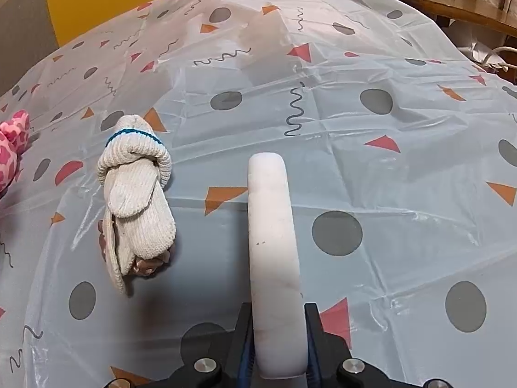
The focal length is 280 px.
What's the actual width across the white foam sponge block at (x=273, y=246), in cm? about 1.8cm
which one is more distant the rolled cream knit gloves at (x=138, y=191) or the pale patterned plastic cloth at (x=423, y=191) the pale patterned plastic cloth
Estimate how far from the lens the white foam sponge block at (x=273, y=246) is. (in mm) about 104mm
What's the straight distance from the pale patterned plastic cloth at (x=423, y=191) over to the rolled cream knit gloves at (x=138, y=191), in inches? about 7.2in
